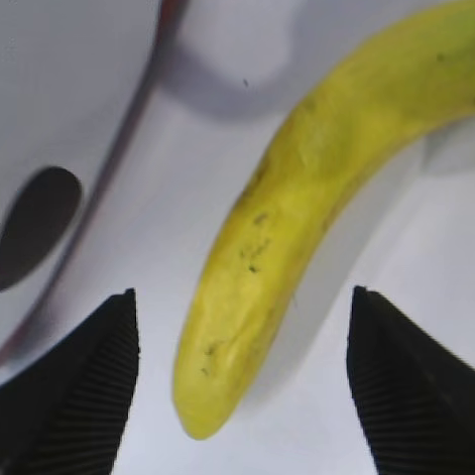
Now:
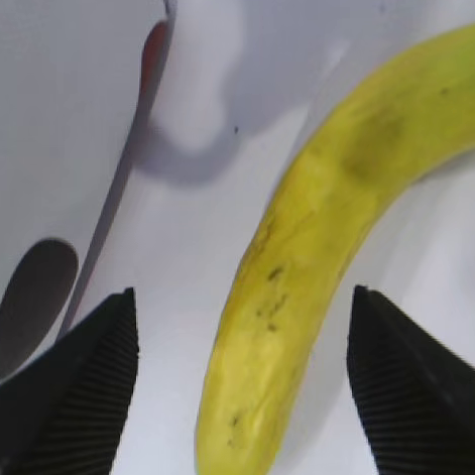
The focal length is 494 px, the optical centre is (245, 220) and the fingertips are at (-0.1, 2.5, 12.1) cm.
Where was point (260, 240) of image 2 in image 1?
[250, 186]
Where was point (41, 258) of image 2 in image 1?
[43, 185]
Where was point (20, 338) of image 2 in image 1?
[19, 256]
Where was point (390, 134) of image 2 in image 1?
[384, 95]
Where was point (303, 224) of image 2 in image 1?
[292, 174]
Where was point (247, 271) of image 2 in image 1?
[235, 214]
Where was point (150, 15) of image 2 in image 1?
out of view
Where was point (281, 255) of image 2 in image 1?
[268, 201]
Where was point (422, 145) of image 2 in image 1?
[414, 109]
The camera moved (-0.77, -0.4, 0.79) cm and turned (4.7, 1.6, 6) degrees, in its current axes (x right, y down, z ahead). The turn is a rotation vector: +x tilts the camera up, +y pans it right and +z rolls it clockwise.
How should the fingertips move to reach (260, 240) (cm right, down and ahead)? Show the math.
In image 1: (250, 186)
Lens distortion: small
Without the rotation = (250, 186) rotated by (-4.7, -1.6, -6) degrees = (235, 227)
Shift in x = 235 − 260 = -25 px
Pixels from centre = 235 − 245 = -10 px
Depth = (focal length × move right − pixels from centre × move ahead) ÷ shift = (494 × (-0.77) − (-10) × 0.79) ÷ (-25) = (-380.38 − (-7.9)) ÷ (-25) = -372.48 ÷ (-25) = 14.9 cm
Right of the camera = (x − centre x) × depth ÷ focal length = (260 − 245) × 14.9 ÷ 494 = 0.5 cm
Down from the camera = (y − centre y) × depth ÷ focal length = (240 − 220) × 14.9 ÷ 494 = 0.6 cm
From the fingertips = (right, down, depth) − fingertips = (0.5, 0.6, 14.9) − (-0.1, 2.5, 12.1) = (0.6, -1.9, 2.8) cm
If I closed now, would that point be between the fingertips? no
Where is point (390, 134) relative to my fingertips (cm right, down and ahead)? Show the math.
In image 1: (384, 95)
Lens distortion: small
Without the rotation = (384, 95) rotated by (-4.7, -1.6, -6) degrees = (356, 125)
Shift in x = 356 − 390 = -34 px
Pixels from centre = 356 − 245 = 111 px
Depth = (focal length × move right − pixels from centre × move ahead) ÷ shift = (494 × (-0.77) − 111 × 0.79) ÷ (-34) = (-380.38 − 87.69) ÷ (-34) = -468.07 ÷ (-34) = 13.8 cm
Right of the camera = (x − centre x) × depth ÷ focal length = (390 − 245) × 13.8 ÷ 494 = 4.1 cm
Down from the camera = (y − centre y) × depth ÷ focal length = (134 − 220) × 13.8 ÷ 494 = -2.4 cm
From the fingertips = (right, down, depth) − fingertips = (4.1, -2.4, 13.8) − (-0.1, 2.5, 12.1) = (4.2, -4.9, 1.7) cm
If I closed now, would that point be between the fingertips? no
